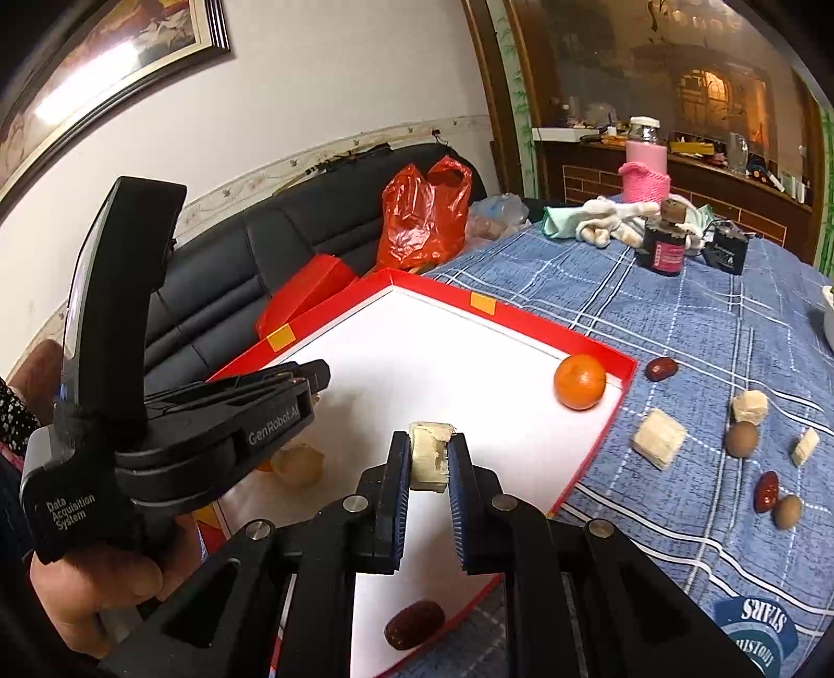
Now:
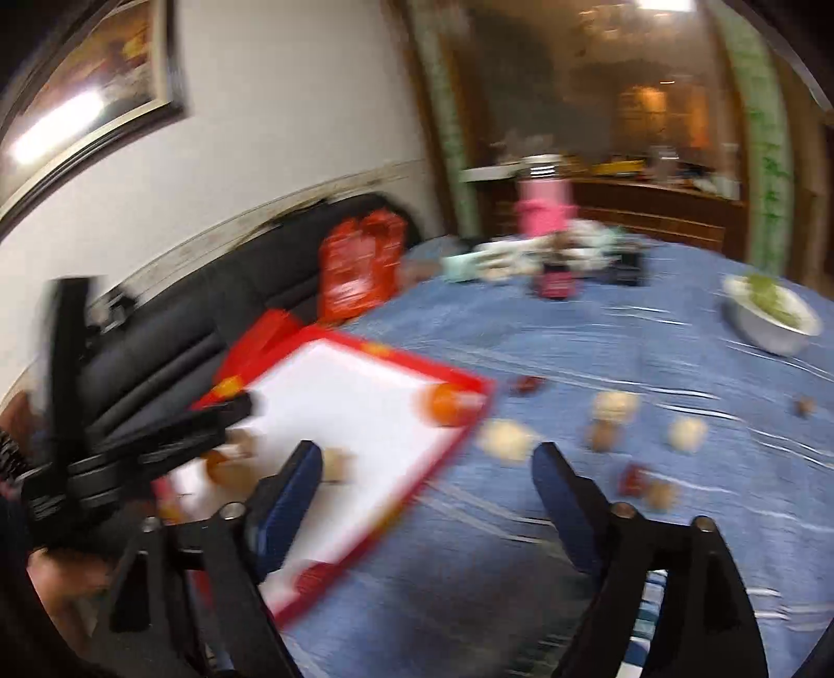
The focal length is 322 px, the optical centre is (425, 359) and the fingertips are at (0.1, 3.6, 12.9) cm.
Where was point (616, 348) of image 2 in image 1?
[734, 338]
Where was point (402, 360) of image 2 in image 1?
[516, 317]
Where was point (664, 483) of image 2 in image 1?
[792, 499]
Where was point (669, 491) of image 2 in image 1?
[795, 509]
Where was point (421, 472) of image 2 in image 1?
[571, 472]
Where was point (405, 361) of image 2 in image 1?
[520, 320]
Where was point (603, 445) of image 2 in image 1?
[742, 450]
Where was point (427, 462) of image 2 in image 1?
[574, 458]
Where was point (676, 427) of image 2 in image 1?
[797, 438]
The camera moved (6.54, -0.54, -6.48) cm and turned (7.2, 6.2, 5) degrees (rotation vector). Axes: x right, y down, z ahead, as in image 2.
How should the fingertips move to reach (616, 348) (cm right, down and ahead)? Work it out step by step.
In image 1: (734, 338)
Lens distortion: too large to triangulate
Estimated depth ≈ 28.8 cm
Right of the camera ≈ 19.6 cm
Down from the camera ≈ -1.1 cm
From the fingertips = (right, down, depth) - fingertips = (19.6, -1.1, 28.8) - (0.1, 3.6, 12.9) = (19.5, -4.7, 15.9) cm
Between the fingers? no
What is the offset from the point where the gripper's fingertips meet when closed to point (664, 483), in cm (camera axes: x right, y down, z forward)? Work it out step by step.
In image 1: (792, 499)
Lens distortion: too large to triangulate
Estimated depth ≈ 15.1 cm
Right of the camera ≈ 15.2 cm
Down from the camera ≈ 7.9 cm
From the fingertips = (right, down, depth) - fingertips = (15.2, 7.9, 15.1) - (0.1, 3.6, 12.9) = (15.1, 4.3, 2.2) cm
Between the fingers? no
